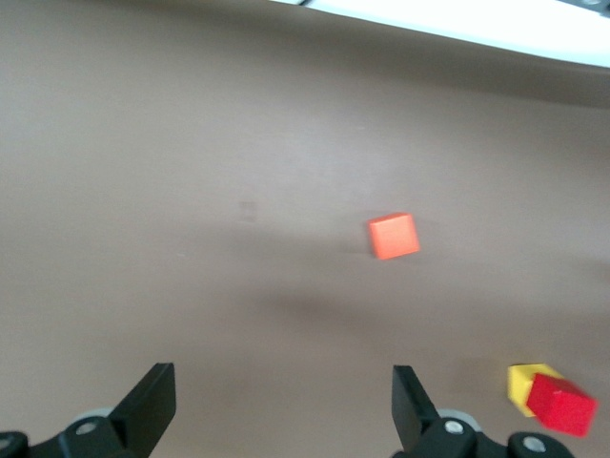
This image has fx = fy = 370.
distance camera pixel (248, 384)
[a] 21 in
[b] 31 in
a
Camera-to-pixel (533, 343) range?
[a] 34 in
[b] 21 in
b
If I'm looking through this camera, how far away is pixel (585, 353)?
[a] 21 in
[b] 41 in
[c] 156 in
[d] 79 in
a
Depth of pixel (20, 368) from the viewer?
[a] 22 in
[b] 10 in
a
is pixel (434, 107) further away than 10 in from cam
[a] Yes
[b] No
a
Depth of pixel (126, 149) from the viewer?
[a] 82 in
[b] 20 in
[c] 41 in
b
